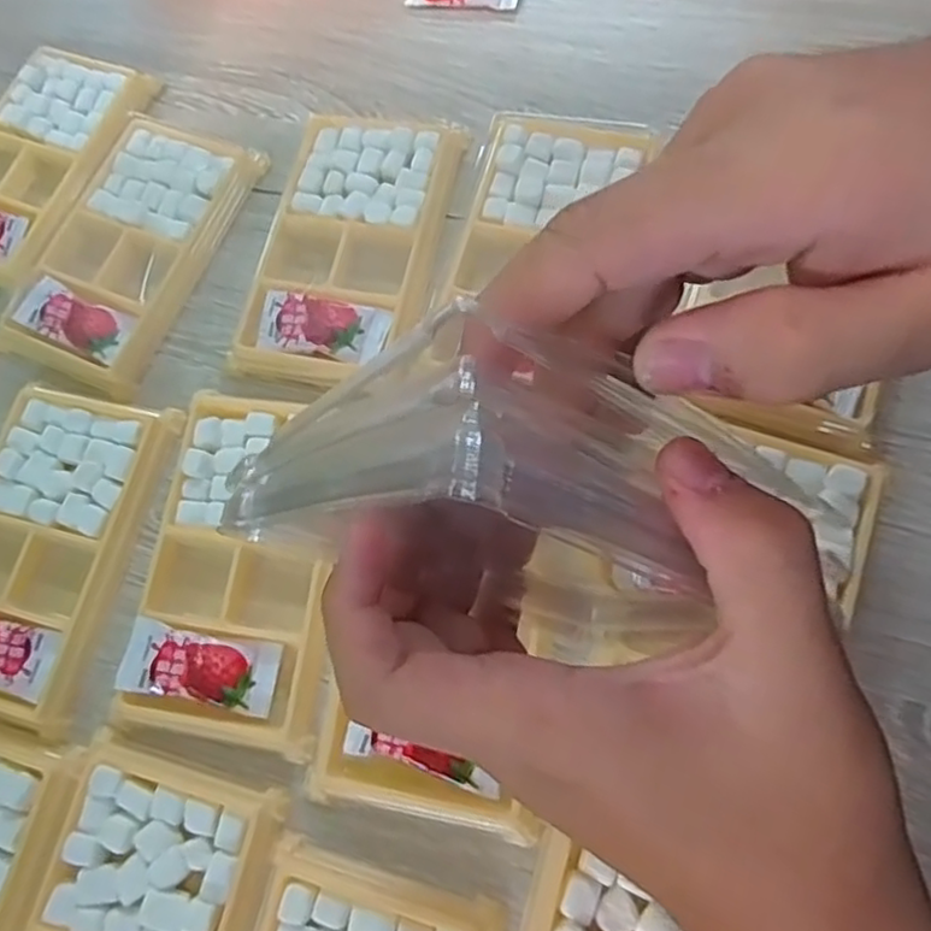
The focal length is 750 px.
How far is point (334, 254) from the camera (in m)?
0.33
